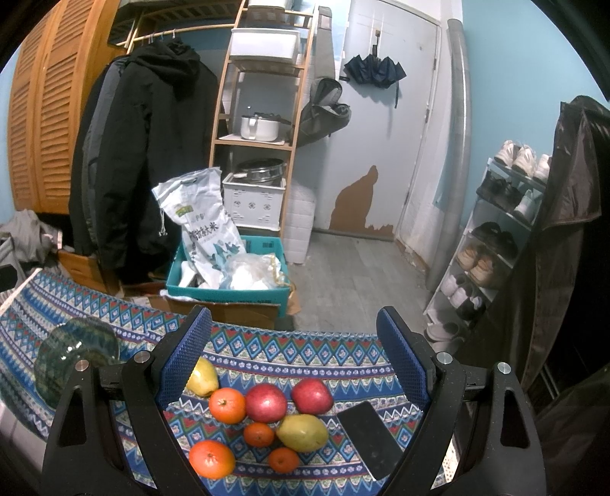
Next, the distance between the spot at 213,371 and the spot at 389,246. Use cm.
It's about 171.7 cm.

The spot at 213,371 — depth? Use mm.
338 mm.

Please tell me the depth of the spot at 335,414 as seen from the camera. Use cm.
Approximately 34.0 cm.

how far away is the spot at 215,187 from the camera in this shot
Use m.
The depth is 0.688 m.

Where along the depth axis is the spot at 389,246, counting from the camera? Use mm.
The camera is 1789 mm from the spot at 389,246.

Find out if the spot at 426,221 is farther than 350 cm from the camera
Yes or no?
No.

